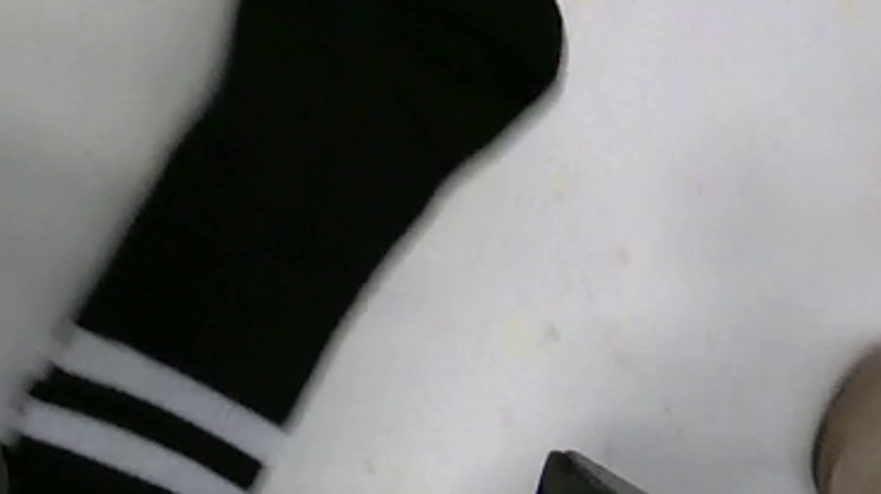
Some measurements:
Input: Were the photo printed and hung upside down on a wall, which of the black striped-cuff sock at (135, 464) or the plain charcoal-black sock at (397, 39) would be seen nearer the ceiling?
a) the plain charcoal-black sock
b) the black striped-cuff sock
Output: b)
Input: If the camera photo were rotated 180 degrees, which side of the black striped-cuff sock at (135, 464) would the plain charcoal-black sock at (397, 39) appear on: left or right?
a) left
b) right
Output: a)
Input: If this photo were rotated 180 degrees, which side would the black striped-cuff sock at (135, 464) be on, left or right?
a) left
b) right
Output: b)
